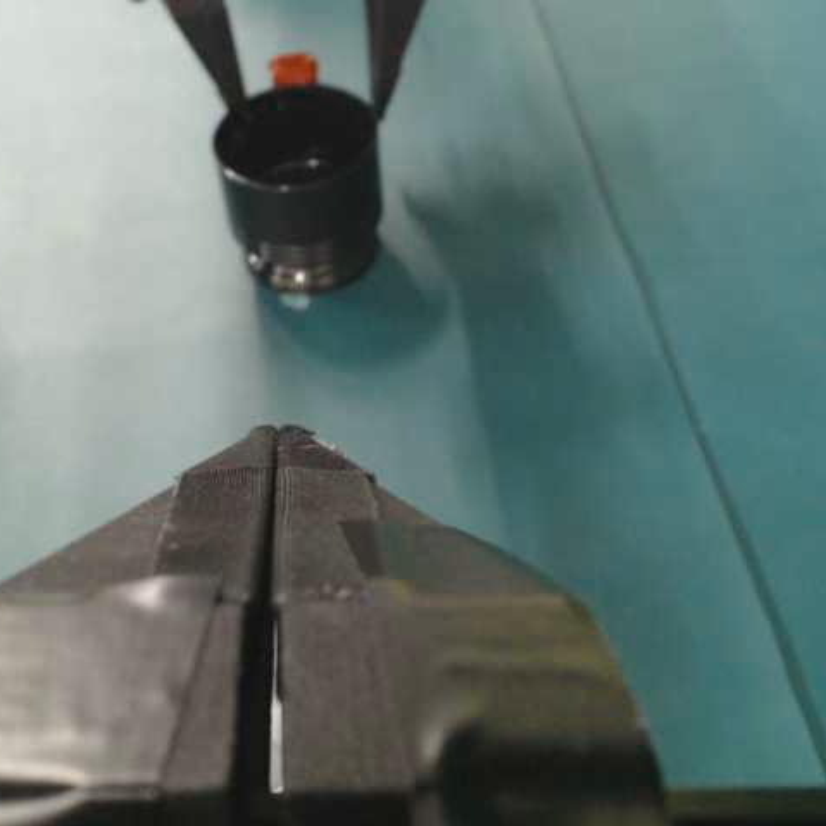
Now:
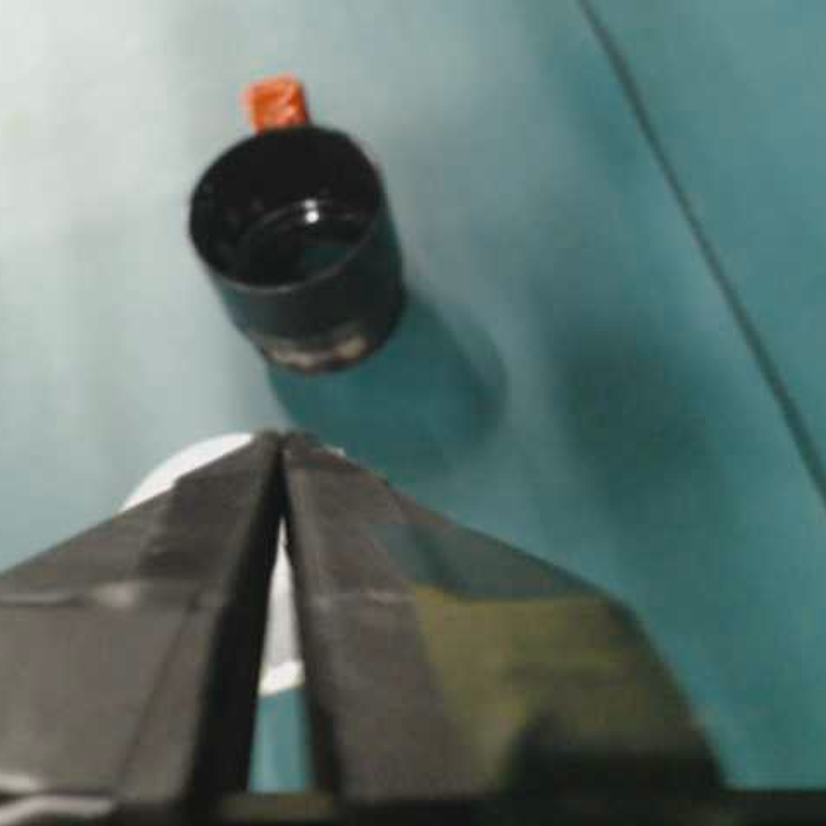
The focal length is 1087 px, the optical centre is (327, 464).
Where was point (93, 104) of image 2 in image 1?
[139, 236]
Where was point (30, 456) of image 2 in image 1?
[17, 558]
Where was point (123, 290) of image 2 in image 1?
[139, 412]
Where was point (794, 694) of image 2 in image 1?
out of view
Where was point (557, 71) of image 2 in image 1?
[588, 274]
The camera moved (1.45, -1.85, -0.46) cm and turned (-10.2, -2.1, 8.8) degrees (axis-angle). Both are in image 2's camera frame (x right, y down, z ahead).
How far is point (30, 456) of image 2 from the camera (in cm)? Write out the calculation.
In image 1: (17, 558)
Lens distortion: small
Corrected for the turn = (17, 558) rotated by (10.2, 2.1, -8.8) degrees = (64, 408)
Parallax in y = 408 - 456 = -48 px
Pixels from centre = 408 - 464 = -56 px
Depth = (focal length · move down - pixels from centre · move ahead) / parallax = (1087 · (-1.85) - (-56) · (-0.46)) / (-48) = (-2010.95 - 25.76) / (-48) = -2036.71 / (-48) = 42.4 cm
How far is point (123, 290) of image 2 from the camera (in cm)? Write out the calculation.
In image 1: (139, 412)
Lens distortion: small
Corrected for the turn = (139, 412) rotated by (10.2, 2.1, -8.8) degrees = (155, 243)
Parallax in y = 243 - 290 = -47 px
Pixels from centre = 243 - 464 = -221 px
Depth = (focal length · move down - pixels from centre · move ahead) / parallax = (1087 · (-1.85) - (-221) · (-0.46)) / (-47) = (-2010.95 - 101.66) / (-47) = -2112.61 / (-47) = 44.9 cm
